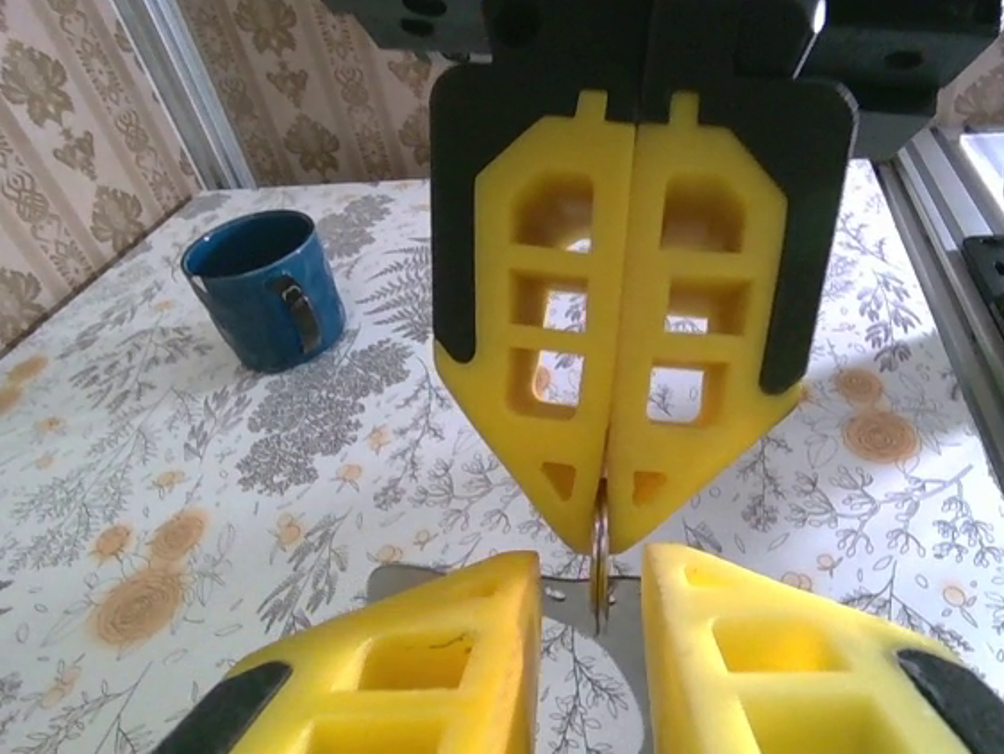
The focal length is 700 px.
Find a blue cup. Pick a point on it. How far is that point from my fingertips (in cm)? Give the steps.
Where the fingertips would meet: at (591, 581), depth ≈ 9.4 cm
Blue cup: at (265, 286), depth ≈ 44.3 cm
Ahead = object depth − fingertip depth = 44.3 − 9.4 = 34.9 cm
Right of the fingertips ≈ -20.2 cm
Down from the fingertips ≈ -6.0 cm
Distance = √(ahead² + right² + down²) = √(34.9² + (-20.2)² + (-6.0)²) = 40.8 cm
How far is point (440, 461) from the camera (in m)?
0.407
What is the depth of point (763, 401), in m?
0.093
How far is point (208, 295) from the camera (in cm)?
45.2
